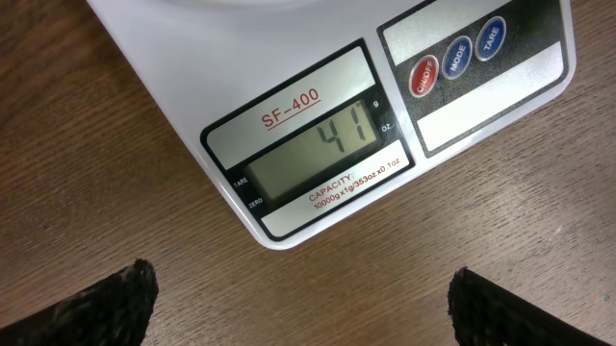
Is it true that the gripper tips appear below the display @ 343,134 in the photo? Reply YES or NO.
YES.
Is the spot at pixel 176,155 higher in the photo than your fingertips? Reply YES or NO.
YES.
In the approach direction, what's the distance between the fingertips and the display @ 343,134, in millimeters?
44 mm.
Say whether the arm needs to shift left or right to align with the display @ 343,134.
The answer is right.
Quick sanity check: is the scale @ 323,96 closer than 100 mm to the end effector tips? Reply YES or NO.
YES
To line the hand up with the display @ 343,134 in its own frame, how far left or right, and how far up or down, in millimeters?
Move 14 mm right and 33 mm up.
